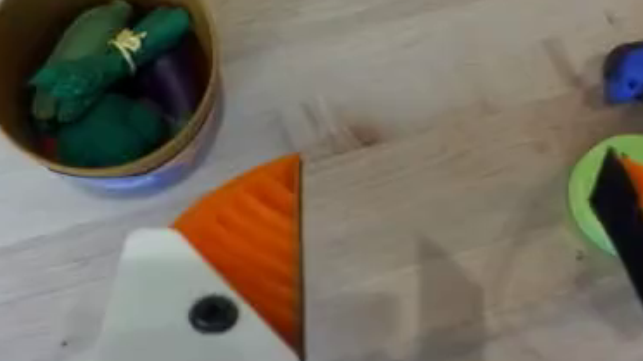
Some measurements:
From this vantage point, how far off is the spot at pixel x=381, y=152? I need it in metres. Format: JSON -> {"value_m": 0.469}
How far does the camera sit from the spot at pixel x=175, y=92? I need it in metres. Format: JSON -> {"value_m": 0.412}
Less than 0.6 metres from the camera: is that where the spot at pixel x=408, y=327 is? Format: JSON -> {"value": true}
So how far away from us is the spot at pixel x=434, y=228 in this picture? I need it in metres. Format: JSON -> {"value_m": 0.455}
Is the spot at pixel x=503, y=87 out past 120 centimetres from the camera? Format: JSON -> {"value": false}
